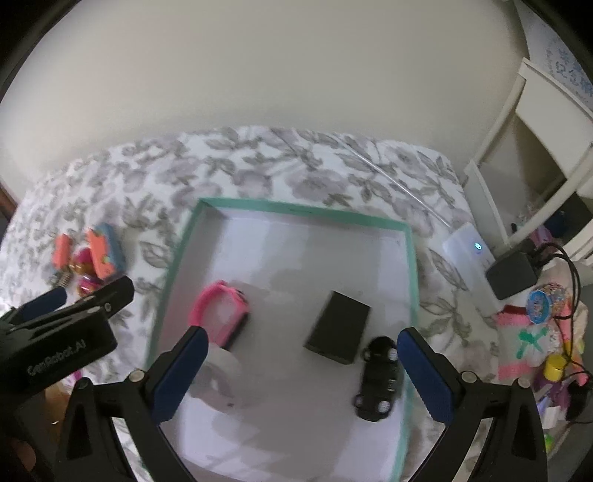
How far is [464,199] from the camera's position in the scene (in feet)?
0.955

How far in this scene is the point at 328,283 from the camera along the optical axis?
22.0 cm

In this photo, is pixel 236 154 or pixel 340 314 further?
pixel 236 154

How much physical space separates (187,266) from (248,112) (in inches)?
11.04

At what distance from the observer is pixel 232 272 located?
22.0 centimetres

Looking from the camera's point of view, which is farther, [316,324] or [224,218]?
[224,218]

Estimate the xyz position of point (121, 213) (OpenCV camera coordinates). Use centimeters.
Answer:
(-26.1, -6.9, 25.2)

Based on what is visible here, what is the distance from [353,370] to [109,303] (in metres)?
0.197

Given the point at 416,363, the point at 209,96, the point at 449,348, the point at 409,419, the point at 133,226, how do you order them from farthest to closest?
the point at 209,96
the point at 133,226
the point at 449,348
the point at 409,419
the point at 416,363

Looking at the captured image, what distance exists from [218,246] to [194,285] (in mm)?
50

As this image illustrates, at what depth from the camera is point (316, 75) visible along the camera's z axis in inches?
10.37

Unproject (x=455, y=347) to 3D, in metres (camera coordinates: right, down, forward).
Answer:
(0.170, 0.095, 0.194)

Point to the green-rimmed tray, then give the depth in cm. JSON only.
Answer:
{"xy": [296, 208], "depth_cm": 22.8}

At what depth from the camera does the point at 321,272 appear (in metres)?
0.224

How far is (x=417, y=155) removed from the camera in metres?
0.323

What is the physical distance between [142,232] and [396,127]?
428 millimetres

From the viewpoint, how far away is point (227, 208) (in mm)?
237

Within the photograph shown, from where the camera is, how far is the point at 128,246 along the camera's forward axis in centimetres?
23.1
